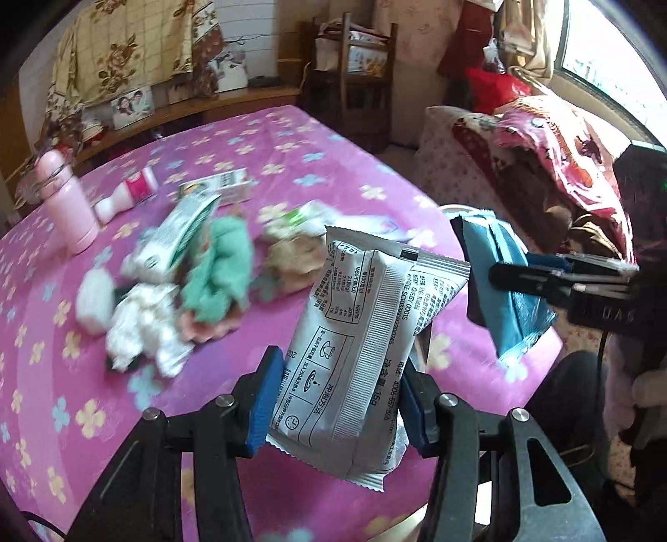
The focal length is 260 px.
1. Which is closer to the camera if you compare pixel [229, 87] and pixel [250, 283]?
Pixel [250, 283] is the nearer one.
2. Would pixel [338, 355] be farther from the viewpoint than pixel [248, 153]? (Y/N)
N
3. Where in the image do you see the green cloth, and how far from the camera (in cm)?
[216, 276], 19.7 centimeters
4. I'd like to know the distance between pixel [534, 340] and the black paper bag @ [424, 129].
The camera can't see the black paper bag from here.
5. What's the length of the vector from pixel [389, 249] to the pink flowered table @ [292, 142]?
Around 43.8 centimeters.
